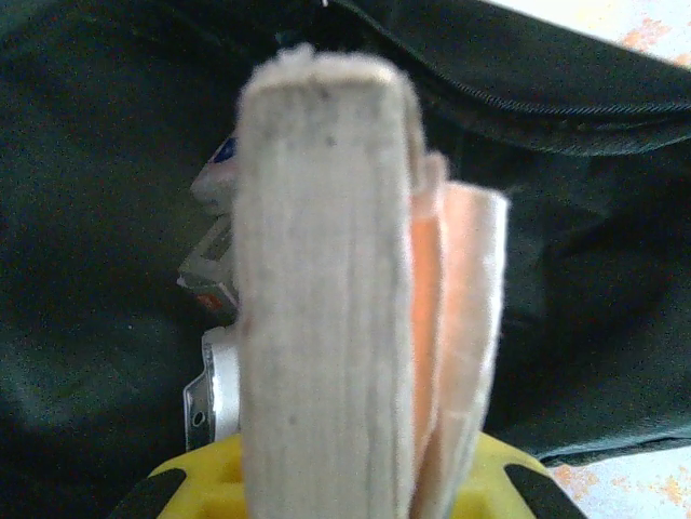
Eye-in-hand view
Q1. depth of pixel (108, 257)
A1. 158 mm.

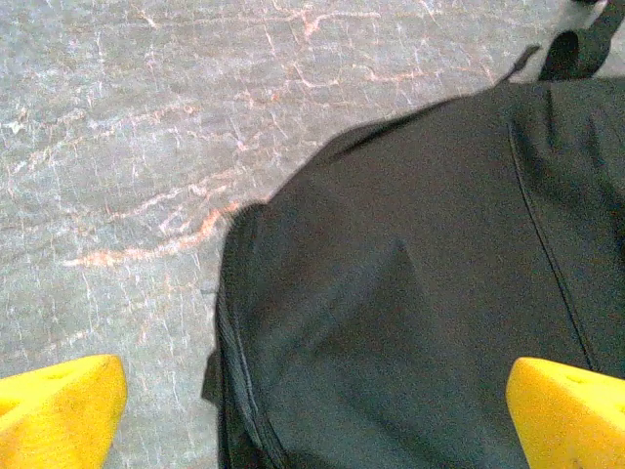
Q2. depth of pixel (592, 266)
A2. 181 mm.

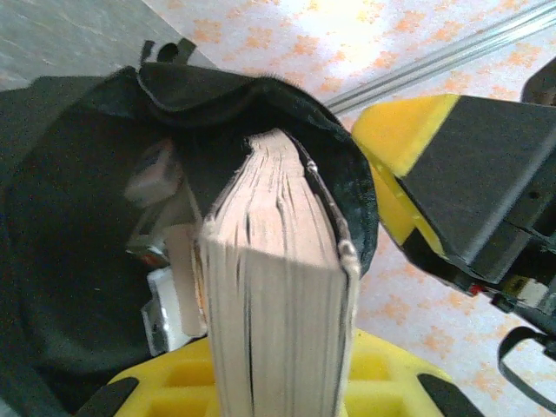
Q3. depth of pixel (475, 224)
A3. 111 mm.

